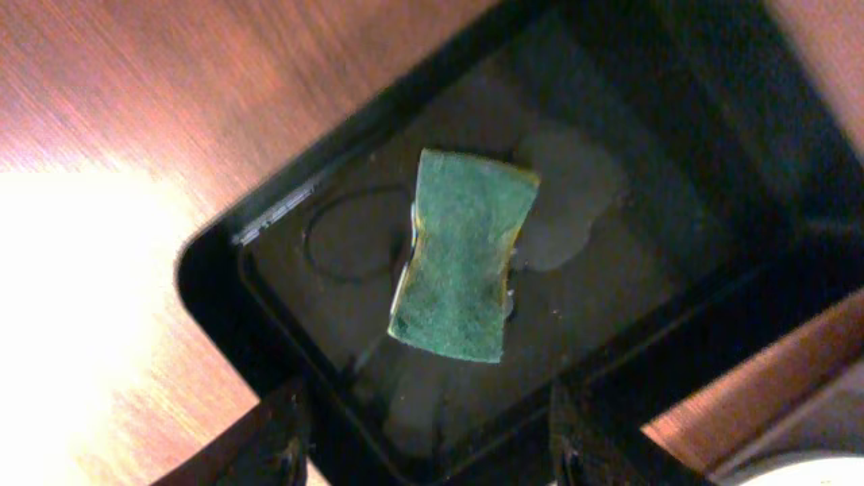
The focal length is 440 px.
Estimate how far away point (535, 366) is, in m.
0.234
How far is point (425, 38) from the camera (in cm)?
21.7
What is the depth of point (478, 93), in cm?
21.7
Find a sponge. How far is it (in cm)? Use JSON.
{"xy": [475, 196], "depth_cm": 19.2}
